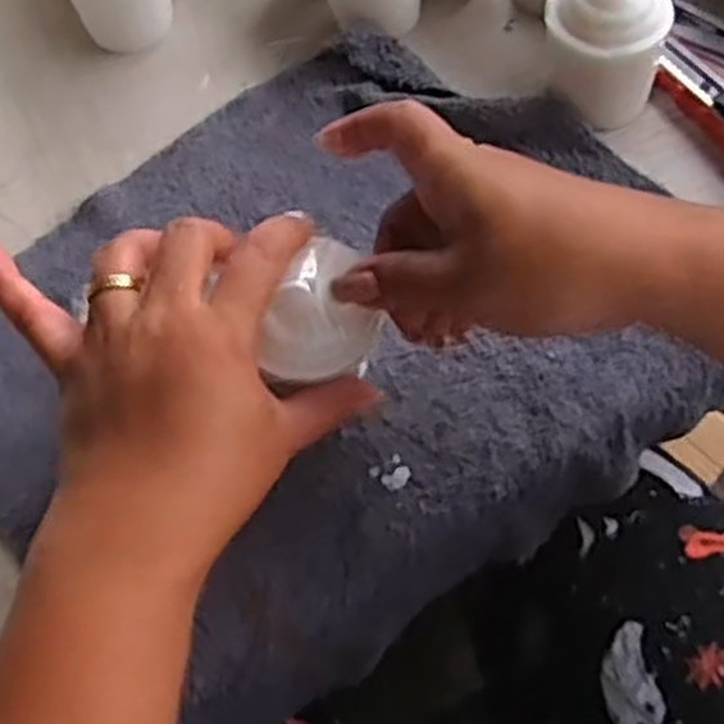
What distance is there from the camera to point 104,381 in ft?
1.123

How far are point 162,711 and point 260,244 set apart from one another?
15.3cm

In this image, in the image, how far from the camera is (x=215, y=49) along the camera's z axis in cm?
53.0

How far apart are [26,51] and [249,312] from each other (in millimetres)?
296

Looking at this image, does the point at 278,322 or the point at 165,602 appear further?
the point at 278,322

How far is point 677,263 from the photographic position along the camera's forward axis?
303 millimetres

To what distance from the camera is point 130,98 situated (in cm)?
52.3

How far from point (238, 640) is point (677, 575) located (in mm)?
249

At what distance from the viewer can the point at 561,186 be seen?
318 mm

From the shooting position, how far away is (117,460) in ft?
1.081

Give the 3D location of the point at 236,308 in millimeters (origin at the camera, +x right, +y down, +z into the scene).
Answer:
(-43, -19, 343)

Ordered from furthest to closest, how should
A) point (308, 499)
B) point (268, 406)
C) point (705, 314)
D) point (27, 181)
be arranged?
point (27, 181) > point (308, 499) > point (268, 406) > point (705, 314)

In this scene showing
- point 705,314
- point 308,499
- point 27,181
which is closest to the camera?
point 705,314

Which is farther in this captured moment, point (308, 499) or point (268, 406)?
point (308, 499)

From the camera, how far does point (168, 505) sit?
32.8 cm

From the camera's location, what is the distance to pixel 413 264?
342 mm

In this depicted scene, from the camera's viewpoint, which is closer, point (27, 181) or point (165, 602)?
point (165, 602)

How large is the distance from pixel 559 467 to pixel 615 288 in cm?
12.1

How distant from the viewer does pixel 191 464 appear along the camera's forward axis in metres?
0.331

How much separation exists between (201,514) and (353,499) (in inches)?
3.38

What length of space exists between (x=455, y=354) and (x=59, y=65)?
11.27 inches

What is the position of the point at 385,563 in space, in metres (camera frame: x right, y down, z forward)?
(0.009, 0.077, 0.401)

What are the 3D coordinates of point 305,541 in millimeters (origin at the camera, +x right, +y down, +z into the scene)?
(-21, 68, 397)
